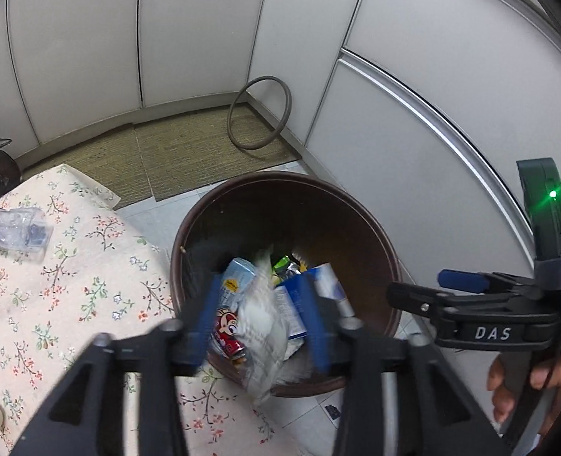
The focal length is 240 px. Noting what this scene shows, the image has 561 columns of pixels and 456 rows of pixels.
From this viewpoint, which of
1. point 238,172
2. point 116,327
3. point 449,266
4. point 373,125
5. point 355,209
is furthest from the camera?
point 238,172

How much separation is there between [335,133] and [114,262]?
0.55 m

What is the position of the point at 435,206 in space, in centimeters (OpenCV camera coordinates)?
(31.1, -4.0, 39.8)

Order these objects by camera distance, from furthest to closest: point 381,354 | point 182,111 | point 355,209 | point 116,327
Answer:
point 182,111 → point 355,209 → point 116,327 → point 381,354

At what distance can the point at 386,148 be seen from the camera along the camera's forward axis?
1.483 feet

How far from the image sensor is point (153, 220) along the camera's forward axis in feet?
1.70

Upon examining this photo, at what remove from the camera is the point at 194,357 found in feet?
0.22

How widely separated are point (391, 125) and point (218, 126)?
0.59 metres

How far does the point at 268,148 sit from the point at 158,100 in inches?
16.63

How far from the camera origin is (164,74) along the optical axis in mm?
570

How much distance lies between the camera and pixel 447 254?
1.321ft

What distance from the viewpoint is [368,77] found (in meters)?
0.41

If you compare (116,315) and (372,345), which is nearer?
(372,345)

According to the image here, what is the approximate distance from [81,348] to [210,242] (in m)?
0.20

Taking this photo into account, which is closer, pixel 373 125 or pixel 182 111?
pixel 373 125

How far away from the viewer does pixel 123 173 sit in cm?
56.2

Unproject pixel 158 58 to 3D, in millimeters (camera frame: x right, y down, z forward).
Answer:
(-359, -516, 512)

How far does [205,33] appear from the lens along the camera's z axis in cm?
52.4

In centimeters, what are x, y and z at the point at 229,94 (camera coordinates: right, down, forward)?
(-18.7, -51.2, 79.0)

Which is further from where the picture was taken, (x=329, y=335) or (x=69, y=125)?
(x=69, y=125)

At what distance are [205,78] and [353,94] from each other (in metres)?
0.52

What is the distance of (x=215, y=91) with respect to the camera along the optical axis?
744 mm

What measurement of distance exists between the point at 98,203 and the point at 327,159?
550mm
